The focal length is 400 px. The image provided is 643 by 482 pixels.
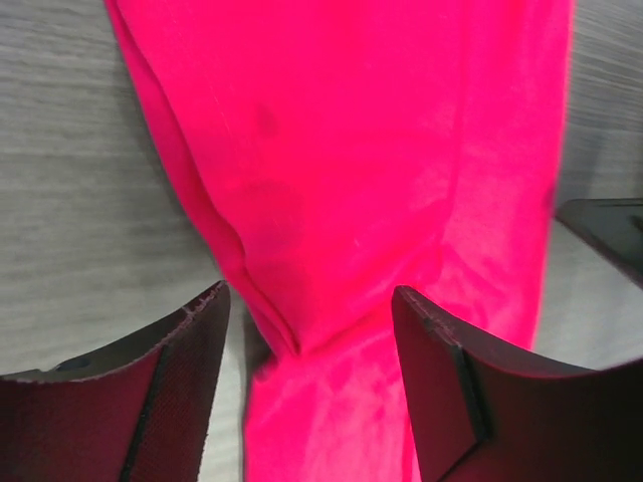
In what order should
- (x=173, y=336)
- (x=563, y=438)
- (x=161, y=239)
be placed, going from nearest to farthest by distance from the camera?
(x=563, y=438) → (x=173, y=336) → (x=161, y=239)

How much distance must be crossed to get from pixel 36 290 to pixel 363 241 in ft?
0.429

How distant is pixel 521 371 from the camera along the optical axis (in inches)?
2.59

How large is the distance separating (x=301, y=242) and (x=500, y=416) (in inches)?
4.70

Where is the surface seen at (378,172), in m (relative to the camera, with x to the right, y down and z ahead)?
(0.027, -0.034, 0.188)

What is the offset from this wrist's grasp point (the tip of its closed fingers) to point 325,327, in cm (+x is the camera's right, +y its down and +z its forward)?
(0.5, 2.1, 3.5)

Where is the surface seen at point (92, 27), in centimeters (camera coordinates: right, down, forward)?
(-7.4, -7.0, 12.6)

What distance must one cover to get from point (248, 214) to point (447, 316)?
0.290 feet

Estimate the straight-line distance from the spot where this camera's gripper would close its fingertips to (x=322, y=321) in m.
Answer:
0.039

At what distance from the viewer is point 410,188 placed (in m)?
0.198

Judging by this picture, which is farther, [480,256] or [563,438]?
[480,256]

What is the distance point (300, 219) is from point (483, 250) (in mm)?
129

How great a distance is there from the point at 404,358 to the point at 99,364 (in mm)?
90

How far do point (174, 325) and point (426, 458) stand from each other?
0.075m

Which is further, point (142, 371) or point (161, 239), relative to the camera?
point (161, 239)

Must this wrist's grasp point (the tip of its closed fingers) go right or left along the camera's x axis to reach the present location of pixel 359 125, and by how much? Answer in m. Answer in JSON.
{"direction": "right", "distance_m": 0.020}

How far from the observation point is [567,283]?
12.31 inches

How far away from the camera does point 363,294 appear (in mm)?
192

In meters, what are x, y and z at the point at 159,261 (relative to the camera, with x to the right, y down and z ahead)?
(-0.063, 0.007, 0.152)

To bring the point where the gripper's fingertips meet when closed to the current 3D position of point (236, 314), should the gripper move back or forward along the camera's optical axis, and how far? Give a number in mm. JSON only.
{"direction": "forward", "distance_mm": 24}

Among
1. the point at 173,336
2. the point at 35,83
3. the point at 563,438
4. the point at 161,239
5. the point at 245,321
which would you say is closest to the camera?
the point at 563,438

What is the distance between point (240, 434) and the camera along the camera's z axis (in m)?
0.187

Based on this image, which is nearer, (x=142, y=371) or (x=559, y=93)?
(x=142, y=371)

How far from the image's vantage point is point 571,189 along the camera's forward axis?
0.286 metres

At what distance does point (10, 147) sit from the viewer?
12.2 cm

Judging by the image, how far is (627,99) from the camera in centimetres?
29.8

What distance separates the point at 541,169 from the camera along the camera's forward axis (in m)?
0.252
